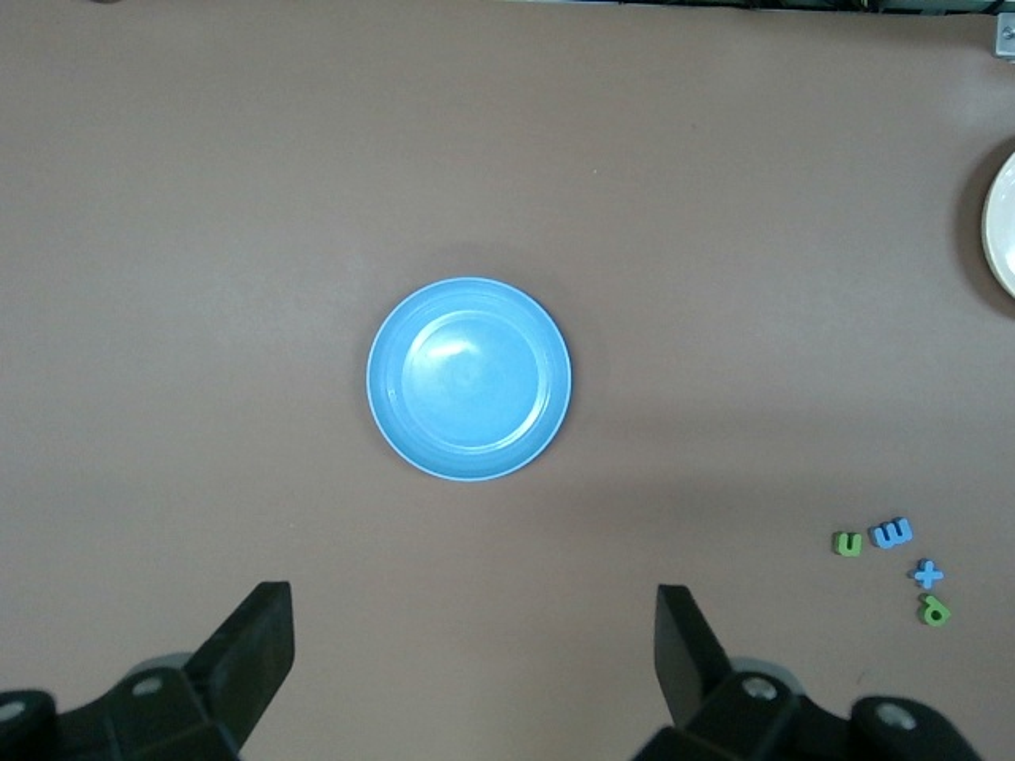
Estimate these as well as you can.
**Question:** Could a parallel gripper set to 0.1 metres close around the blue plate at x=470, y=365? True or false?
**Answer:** false

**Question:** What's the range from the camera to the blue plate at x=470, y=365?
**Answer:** 62.1 centimetres

